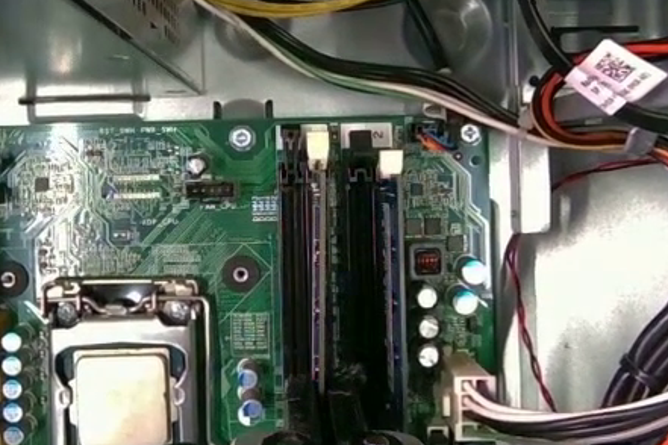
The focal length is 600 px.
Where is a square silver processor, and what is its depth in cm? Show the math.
Location: (121, 415)
Edge pixels: (71, 403), (170, 400)
Size in the image = sqrt((170 - 71)^2 + (403 - 400)^2) = 99 px
Actual size ≈ 3.1 cm
Depth = focal length * actual size / size in the image = 600 * 3.1 / 99 = 18.8 cm
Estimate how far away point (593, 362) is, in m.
0.208
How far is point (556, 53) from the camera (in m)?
0.133
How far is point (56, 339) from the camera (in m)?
0.187
